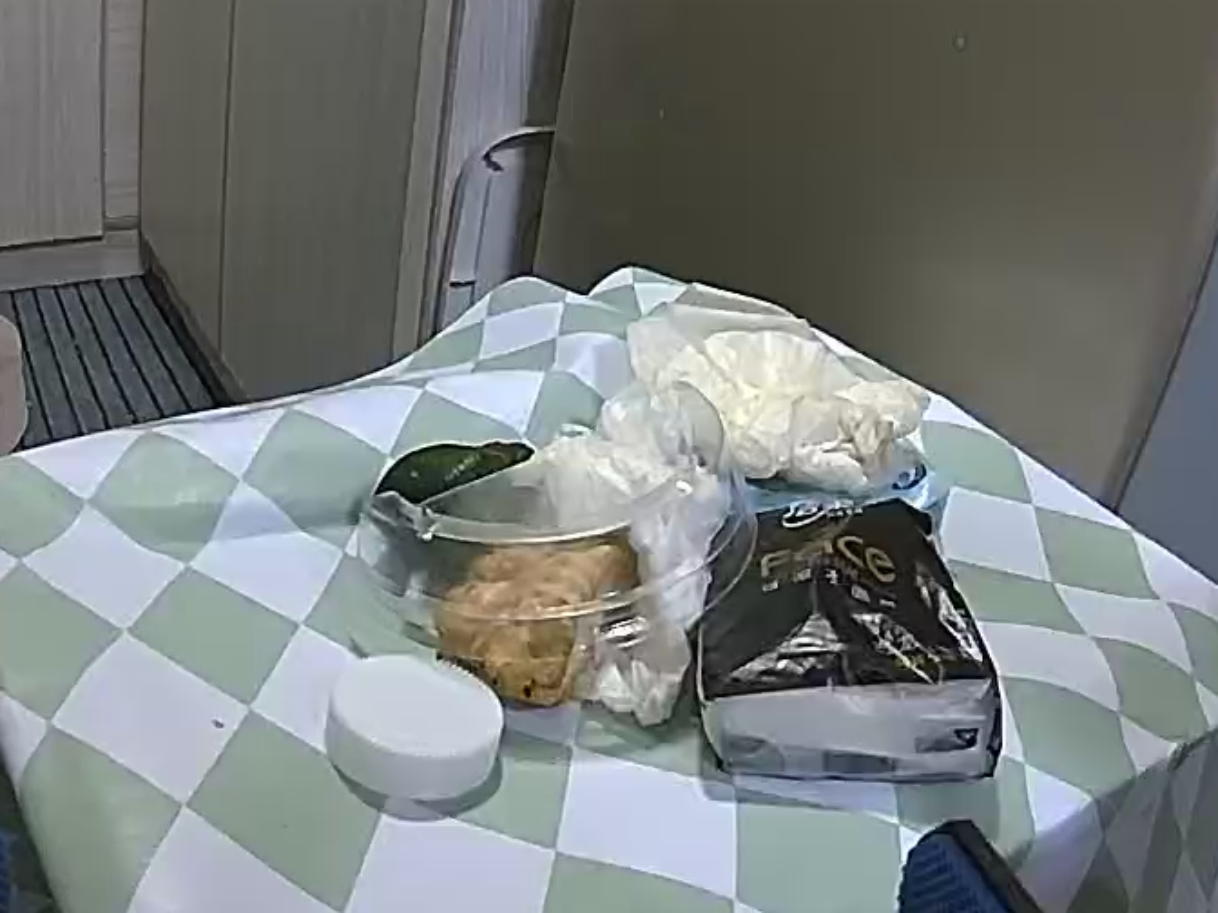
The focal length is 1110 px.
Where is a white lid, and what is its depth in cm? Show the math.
Position in the image: (417, 732)
Endpoints: (329, 717), (500, 741)
Apparent size = √((500 - 329)² + (741 - 717)²) = 173 px
Real size ≈ 2.9 cm
Depth = focal length × real size / apparent size = 1110 × 2.9 / 173 = 18.6 cm
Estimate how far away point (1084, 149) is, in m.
0.34
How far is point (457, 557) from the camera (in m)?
0.23
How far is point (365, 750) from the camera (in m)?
0.18
